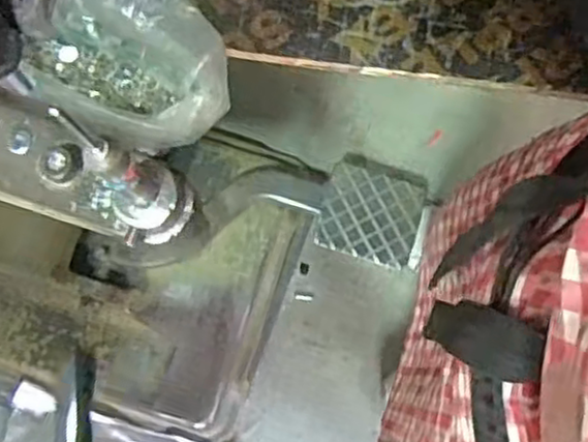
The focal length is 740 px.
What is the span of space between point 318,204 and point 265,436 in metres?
0.381

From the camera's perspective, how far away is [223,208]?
44.04 inches

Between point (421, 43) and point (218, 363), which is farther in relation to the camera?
point (218, 363)

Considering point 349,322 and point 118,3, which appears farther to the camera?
point 349,322

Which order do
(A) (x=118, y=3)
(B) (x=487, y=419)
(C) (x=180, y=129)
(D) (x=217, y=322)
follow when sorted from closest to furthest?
(B) (x=487, y=419) → (C) (x=180, y=129) → (A) (x=118, y=3) → (D) (x=217, y=322)

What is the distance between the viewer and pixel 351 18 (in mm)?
541

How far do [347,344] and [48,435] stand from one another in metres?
0.482

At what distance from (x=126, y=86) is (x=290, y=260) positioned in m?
0.755

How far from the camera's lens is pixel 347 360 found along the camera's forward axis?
3.974 ft

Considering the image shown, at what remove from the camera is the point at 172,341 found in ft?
3.689

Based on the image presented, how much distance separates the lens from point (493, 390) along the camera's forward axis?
362mm

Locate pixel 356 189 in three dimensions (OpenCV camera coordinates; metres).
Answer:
(0.095, -0.048, 1.119)

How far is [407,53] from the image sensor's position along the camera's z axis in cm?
53.4

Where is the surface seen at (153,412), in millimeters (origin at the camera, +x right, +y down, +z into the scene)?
(-211, 286, 1136)

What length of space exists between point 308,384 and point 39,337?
422 millimetres

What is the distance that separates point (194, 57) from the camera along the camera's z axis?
0.497 meters

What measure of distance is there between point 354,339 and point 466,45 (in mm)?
765

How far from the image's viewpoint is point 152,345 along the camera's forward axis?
1.122 metres

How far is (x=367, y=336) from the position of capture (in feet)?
4.028

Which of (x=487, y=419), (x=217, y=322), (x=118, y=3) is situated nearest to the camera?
(x=487, y=419)

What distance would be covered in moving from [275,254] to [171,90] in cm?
69.9

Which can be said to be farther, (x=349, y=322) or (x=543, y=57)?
(x=349, y=322)

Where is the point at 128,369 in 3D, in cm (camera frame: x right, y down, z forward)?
(-24.6, 21.9, 111.8)
